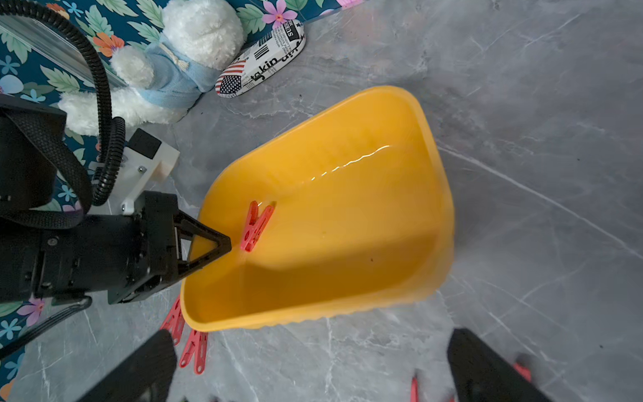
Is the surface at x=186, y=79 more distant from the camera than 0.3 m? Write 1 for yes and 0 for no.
1
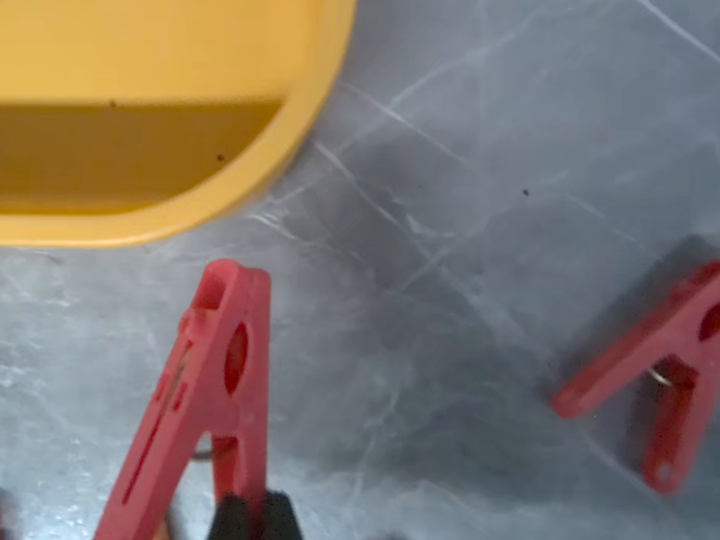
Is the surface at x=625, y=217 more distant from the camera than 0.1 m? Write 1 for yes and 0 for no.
1
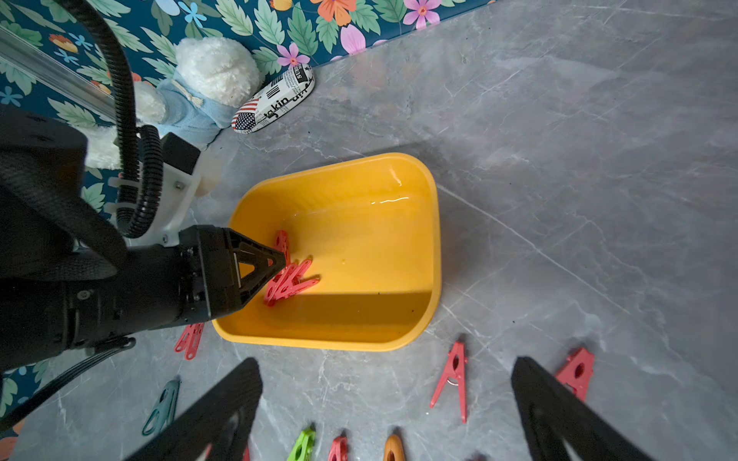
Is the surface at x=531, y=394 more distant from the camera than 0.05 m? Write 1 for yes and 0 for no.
1
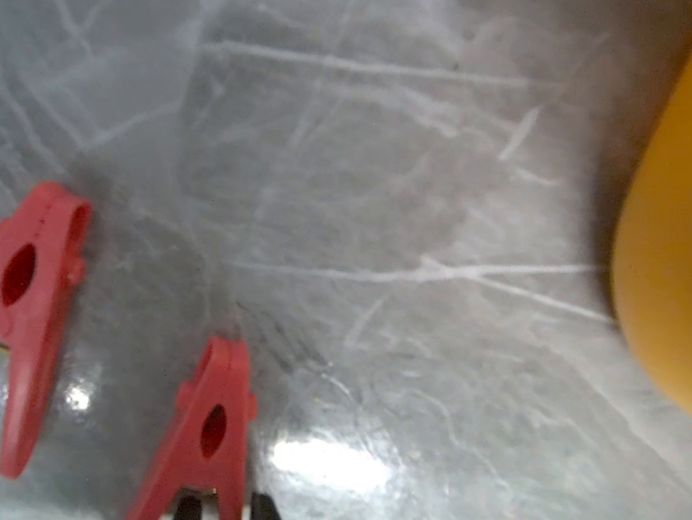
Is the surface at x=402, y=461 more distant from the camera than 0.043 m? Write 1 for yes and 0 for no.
1
